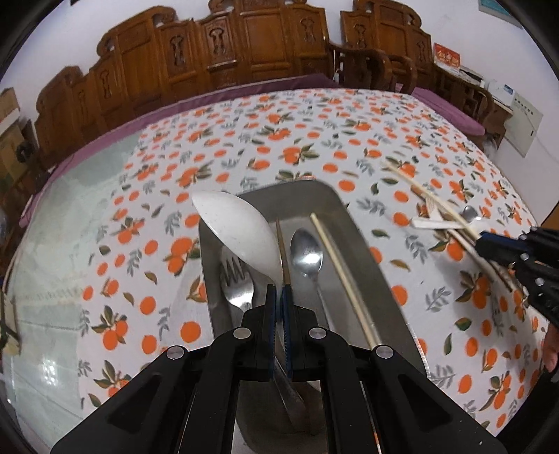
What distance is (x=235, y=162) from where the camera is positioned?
305 mm

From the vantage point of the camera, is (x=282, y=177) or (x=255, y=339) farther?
(x=282, y=177)

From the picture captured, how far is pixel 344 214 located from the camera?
175 mm

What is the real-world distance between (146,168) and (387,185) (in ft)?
1.330

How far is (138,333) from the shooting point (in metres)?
0.170

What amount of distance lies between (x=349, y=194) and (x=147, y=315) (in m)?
0.270

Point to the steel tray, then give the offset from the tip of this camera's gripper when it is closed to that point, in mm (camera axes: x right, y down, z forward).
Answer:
(363, 244), offset (65, -29, 25)

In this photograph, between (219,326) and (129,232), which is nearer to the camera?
(219,326)

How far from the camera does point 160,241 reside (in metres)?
0.232

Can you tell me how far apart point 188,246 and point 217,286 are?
0.082m

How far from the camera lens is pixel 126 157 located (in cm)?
37.7

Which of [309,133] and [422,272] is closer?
[422,272]

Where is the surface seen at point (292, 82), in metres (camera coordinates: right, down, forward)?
(0.064, -0.754, 0.848)

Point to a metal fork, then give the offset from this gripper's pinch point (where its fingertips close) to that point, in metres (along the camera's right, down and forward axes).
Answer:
(238, 279), offset (-0.036, 0.002, 0.054)

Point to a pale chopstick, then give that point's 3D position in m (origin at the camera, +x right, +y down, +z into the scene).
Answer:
(342, 276), at (0.059, 0.036, 0.190)

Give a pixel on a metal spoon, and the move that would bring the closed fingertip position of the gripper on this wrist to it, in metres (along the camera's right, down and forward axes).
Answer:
(307, 251), offset (0.026, -0.022, 0.059)

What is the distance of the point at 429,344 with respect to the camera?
145 mm

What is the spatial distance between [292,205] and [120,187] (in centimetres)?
33.1

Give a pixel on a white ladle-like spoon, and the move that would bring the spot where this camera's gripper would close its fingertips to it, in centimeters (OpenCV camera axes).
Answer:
[238,234], offset (-2.0, -3.6, -2.7)

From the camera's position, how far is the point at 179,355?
0.063m

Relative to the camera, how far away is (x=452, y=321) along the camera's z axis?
0.152 metres

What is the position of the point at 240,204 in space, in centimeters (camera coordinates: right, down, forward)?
(-2.0, -1.7, 11.0)
